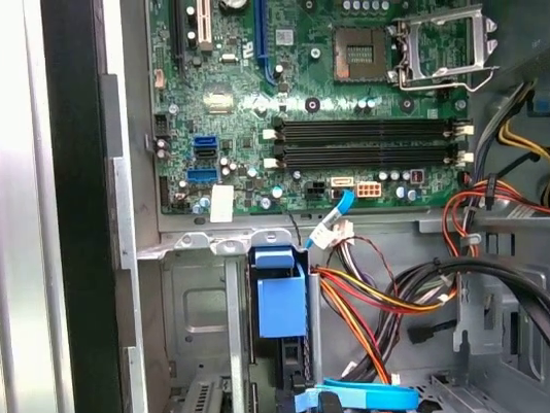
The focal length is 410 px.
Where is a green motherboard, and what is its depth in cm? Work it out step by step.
Location: (278, 105)
Edge pixels: (154, 108), (467, 102)
Apparent size = sqrt((467 - 154)^2 + (108 - 102)^2) = 313 px
True size ≈ 24.5 cm
Depth = focal length * true size / apparent size = 410 * 24.5 / 313 = 32.1 cm
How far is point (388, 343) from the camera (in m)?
0.28
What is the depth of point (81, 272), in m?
0.16
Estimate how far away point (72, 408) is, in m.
0.16
